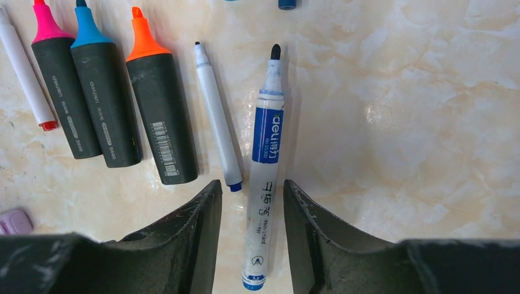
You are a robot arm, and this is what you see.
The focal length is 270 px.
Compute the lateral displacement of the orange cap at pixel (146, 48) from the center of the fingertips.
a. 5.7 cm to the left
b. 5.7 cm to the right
a.

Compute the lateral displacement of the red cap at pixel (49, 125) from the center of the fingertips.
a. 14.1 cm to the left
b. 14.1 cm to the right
a.

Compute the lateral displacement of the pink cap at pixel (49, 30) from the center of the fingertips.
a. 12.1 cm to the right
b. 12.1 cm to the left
b.

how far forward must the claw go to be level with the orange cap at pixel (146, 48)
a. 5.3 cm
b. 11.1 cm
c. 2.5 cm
a.

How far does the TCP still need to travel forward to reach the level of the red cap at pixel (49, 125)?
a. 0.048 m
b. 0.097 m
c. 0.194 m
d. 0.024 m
a.

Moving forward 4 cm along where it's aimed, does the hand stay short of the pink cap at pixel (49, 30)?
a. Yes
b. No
a.

